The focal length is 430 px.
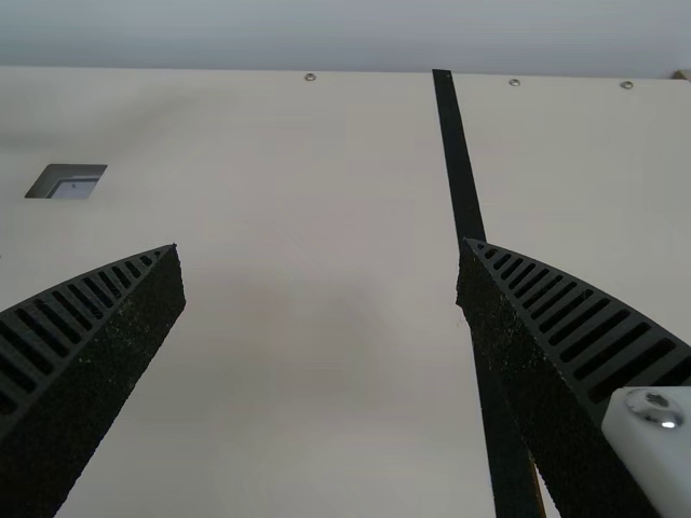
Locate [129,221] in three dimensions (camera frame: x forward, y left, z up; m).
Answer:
(0.381, 0.196, 0.033)

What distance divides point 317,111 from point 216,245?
0.703 feet

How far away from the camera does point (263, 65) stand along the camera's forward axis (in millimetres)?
598

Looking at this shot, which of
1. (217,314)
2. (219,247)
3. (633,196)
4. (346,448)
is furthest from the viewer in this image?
(633,196)

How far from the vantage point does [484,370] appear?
29.0 cm

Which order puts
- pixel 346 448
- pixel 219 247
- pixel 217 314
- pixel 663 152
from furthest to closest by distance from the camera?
pixel 663 152 > pixel 219 247 > pixel 217 314 > pixel 346 448

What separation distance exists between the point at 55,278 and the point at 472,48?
556 millimetres

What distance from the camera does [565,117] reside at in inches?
19.00

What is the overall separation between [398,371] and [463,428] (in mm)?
54

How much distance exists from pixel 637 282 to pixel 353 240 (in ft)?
0.768

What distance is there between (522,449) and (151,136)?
45.3 cm

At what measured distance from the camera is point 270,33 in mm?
568

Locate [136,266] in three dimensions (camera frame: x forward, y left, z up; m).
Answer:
(0.105, 0.052, -0.002)

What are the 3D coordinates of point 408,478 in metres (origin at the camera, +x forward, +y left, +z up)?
(0.249, -0.037, -0.130)

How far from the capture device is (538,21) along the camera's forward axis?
541 millimetres

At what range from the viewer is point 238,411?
0.275 meters

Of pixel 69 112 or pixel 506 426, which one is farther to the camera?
pixel 69 112

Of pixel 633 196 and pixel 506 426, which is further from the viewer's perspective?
pixel 633 196

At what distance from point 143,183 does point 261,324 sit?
0.206m

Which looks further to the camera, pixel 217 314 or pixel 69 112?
pixel 69 112

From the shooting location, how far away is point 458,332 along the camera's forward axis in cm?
31.0

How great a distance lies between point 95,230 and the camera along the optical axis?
1.228 ft

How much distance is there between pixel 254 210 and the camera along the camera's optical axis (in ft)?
1.278
